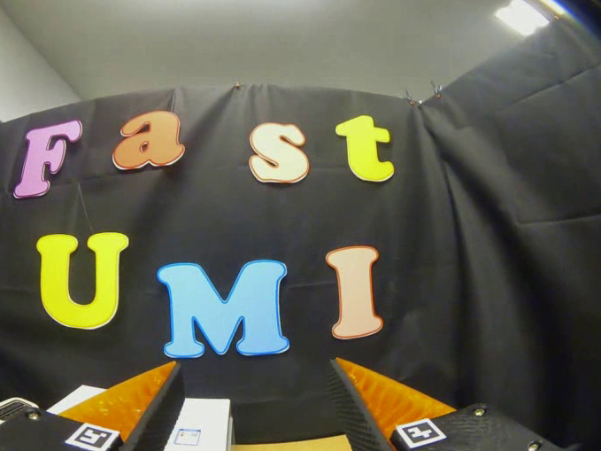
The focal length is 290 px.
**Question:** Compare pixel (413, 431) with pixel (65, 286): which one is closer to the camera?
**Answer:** Pixel (413, 431) sits closer.

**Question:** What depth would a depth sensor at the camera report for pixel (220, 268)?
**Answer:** About 70.4cm.

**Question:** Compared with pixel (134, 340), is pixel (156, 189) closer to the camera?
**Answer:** No

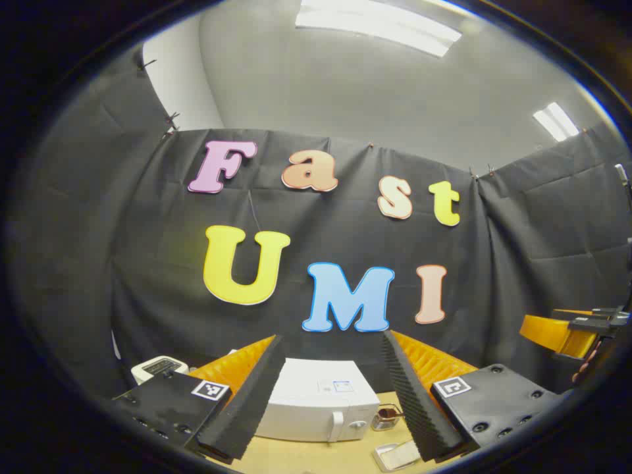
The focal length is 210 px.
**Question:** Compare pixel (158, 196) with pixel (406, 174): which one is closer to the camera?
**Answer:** Pixel (158, 196) sits closer.

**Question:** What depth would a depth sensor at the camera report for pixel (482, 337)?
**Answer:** About 70.7cm.

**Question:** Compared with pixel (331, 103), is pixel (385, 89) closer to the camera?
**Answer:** Yes

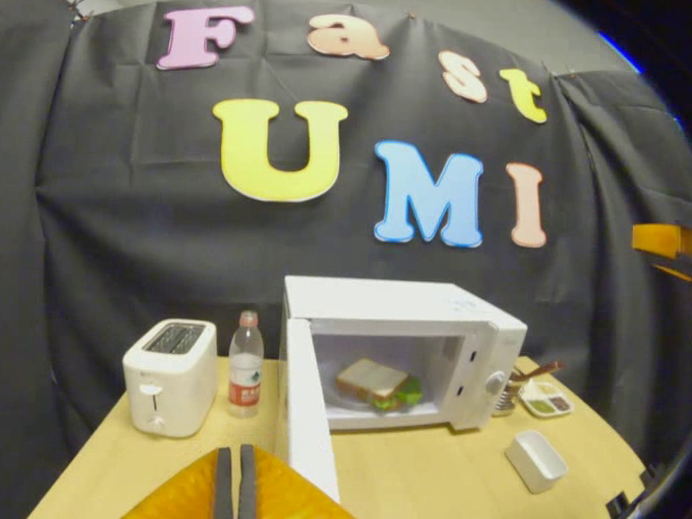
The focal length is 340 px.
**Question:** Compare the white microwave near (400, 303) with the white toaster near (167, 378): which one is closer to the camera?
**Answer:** The white toaster sits closer.

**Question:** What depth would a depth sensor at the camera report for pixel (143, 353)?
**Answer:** About 42.4cm.

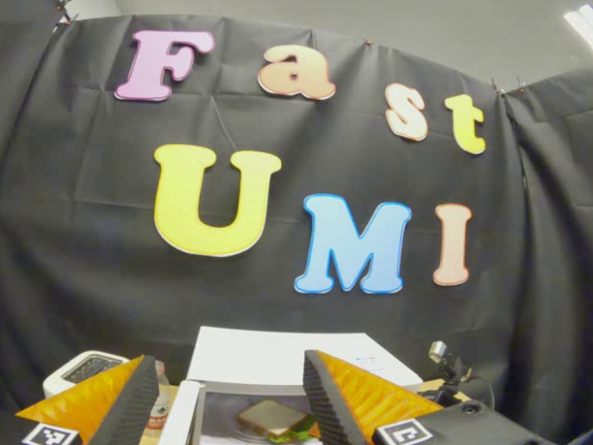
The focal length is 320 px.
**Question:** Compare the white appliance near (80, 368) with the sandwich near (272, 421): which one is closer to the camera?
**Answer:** The white appliance sits closer.

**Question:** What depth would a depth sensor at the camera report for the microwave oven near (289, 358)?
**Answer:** About 55.9cm.

